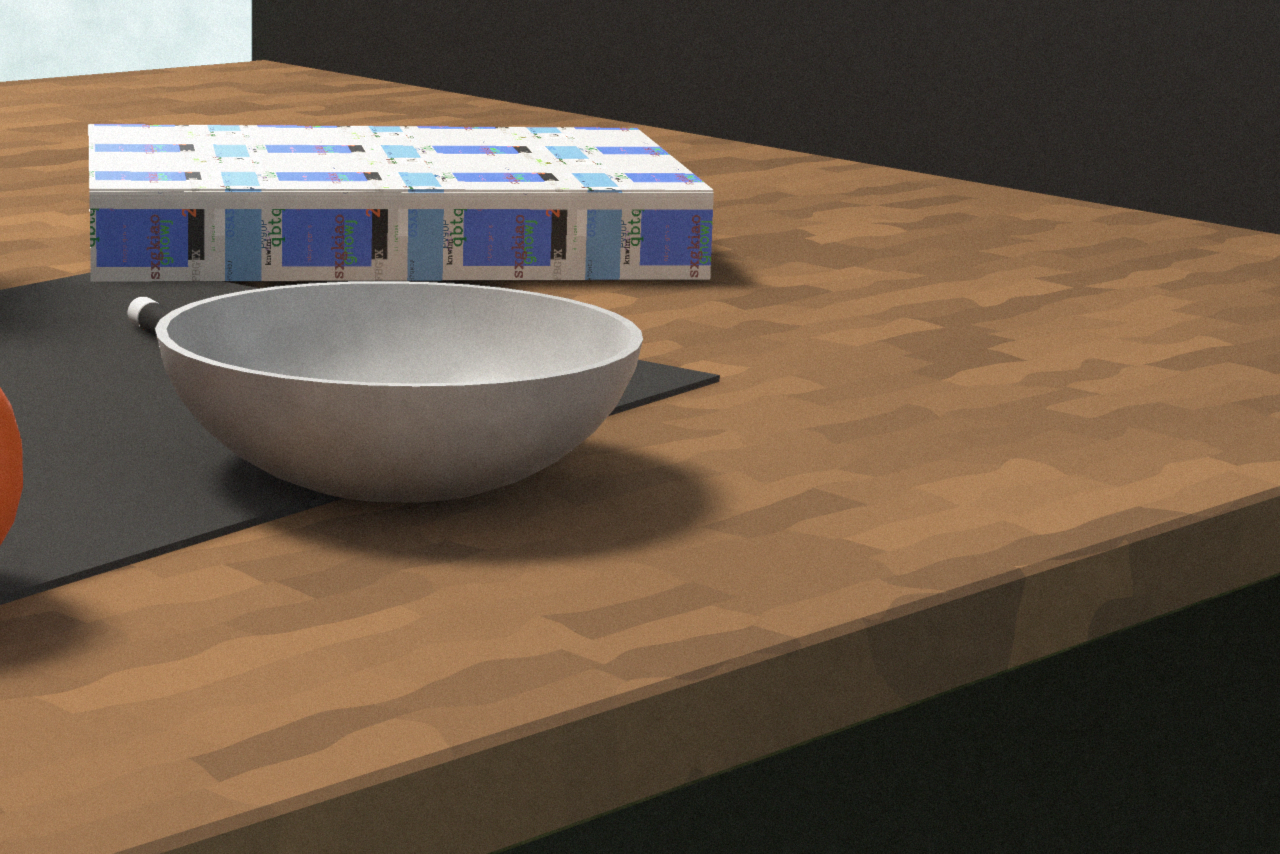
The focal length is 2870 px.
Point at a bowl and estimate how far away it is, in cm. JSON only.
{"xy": [398, 345], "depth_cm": 84.7}
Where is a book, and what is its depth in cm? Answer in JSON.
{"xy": [391, 204], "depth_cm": 105.2}
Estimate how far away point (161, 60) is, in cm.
308.2
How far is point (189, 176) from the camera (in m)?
1.063
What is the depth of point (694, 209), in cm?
107.4
